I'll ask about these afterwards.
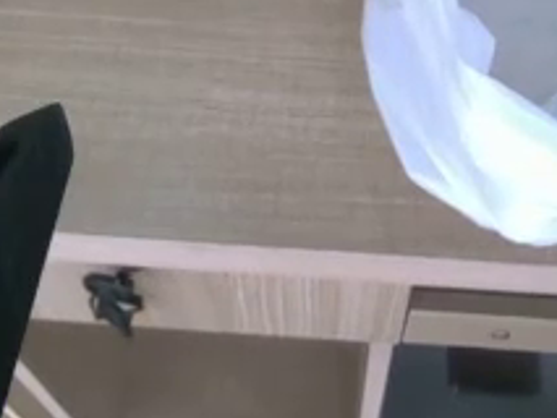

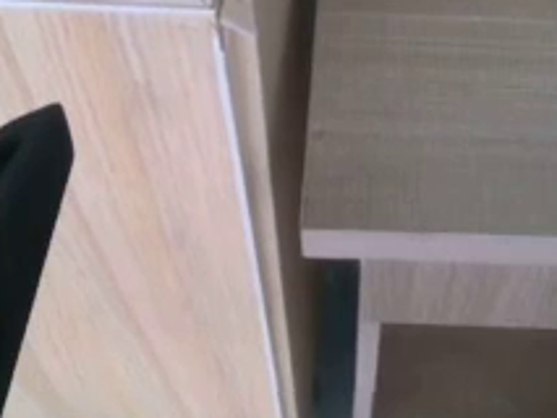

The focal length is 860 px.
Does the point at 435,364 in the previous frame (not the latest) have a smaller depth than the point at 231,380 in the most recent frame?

no

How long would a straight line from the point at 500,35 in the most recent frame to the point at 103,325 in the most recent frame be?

33.6 centimeters

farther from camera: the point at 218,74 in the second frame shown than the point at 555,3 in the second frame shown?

no

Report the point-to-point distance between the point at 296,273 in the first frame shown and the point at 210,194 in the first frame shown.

5.5 centimeters

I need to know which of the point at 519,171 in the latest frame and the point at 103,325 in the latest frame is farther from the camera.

the point at 103,325 in the latest frame

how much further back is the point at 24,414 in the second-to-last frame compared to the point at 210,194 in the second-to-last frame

47.7 centimeters

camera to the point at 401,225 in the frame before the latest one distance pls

39.9 centimeters

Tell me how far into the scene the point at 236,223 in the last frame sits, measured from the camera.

46.1 centimeters

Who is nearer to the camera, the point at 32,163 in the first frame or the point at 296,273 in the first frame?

the point at 32,163 in the first frame

